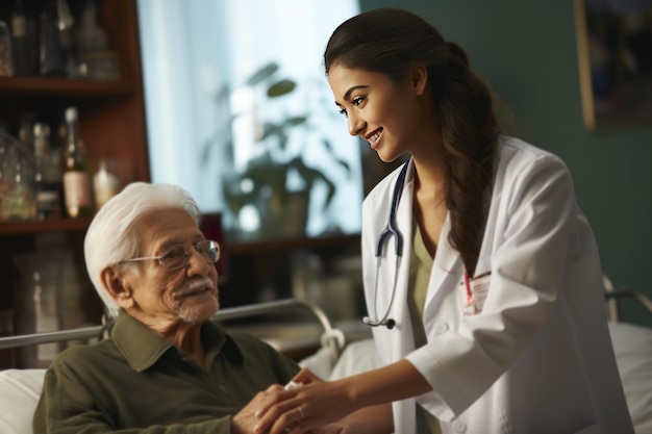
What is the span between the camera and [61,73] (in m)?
2.92

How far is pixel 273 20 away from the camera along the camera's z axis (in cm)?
424

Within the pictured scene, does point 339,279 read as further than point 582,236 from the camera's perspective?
Yes

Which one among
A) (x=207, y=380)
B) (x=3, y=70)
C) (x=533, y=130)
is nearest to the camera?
(x=207, y=380)

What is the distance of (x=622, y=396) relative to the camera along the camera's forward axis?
1.69 meters

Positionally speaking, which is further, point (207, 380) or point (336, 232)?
point (336, 232)

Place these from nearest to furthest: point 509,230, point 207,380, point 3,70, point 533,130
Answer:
point 509,230
point 207,380
point 3,70
point 533,130

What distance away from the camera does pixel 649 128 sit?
3.53m

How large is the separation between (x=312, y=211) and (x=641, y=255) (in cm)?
137

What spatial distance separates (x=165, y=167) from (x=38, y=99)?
2.93 ft

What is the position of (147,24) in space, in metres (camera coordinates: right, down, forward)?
(-0.73, -0.78, 3.82)

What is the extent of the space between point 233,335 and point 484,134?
817 mm

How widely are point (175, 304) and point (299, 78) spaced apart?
96.1 inches

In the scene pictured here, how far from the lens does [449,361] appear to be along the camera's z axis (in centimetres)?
151

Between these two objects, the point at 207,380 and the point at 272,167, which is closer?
the point at 207,380

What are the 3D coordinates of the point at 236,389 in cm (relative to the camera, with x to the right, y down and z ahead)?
(-19, 37, 201)

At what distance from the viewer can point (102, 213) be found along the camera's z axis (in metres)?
2.03

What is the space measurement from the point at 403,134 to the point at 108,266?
742 millimetres

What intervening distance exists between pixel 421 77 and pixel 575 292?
47 cm

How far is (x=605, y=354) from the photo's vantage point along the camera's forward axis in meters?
1.67

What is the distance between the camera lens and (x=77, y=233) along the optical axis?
3.00 metres

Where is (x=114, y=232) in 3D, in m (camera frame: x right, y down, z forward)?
(-0.45, 0.03, 2.01)

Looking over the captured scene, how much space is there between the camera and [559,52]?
3754mm
